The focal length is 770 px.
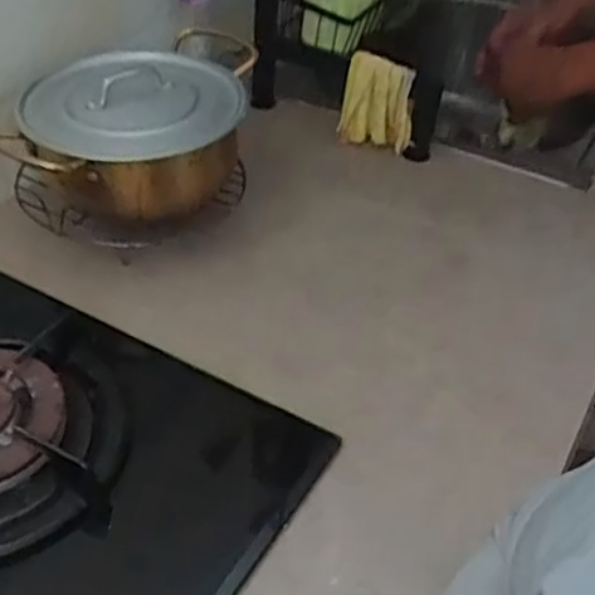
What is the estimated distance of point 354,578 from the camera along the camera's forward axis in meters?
0.501

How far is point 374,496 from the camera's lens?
0.544 metres

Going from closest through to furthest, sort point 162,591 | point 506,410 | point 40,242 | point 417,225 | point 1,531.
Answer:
point 1,531 → point 162,591 → point 506,410 → point 40,242 → point 417,225

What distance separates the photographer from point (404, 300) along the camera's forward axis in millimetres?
735

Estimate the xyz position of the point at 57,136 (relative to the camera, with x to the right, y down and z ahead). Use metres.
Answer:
(-0.196, -0.131, 0.629)

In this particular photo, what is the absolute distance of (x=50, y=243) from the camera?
694 mm

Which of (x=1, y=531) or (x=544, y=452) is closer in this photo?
(x=1, y=531)

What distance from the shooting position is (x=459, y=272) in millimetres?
776

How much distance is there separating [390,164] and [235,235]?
23.2cm

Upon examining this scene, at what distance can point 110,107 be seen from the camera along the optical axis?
67.7 cm

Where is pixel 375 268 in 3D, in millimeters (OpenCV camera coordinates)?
(77, -28, 766)

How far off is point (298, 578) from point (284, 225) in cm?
37.9

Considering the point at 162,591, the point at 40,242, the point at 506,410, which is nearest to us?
the point at 162,591

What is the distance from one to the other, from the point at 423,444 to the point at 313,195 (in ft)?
1.102

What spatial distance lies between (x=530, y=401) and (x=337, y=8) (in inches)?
20.38

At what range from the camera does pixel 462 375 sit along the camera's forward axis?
650 mm

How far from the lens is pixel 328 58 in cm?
93.0

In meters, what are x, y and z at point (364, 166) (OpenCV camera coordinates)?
(0.074, -0.146, 0.872)

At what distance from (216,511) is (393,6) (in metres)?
0.762

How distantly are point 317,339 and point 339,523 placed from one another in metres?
0.192

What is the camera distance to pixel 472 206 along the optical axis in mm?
839

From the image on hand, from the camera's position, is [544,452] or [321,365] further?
[321,365]
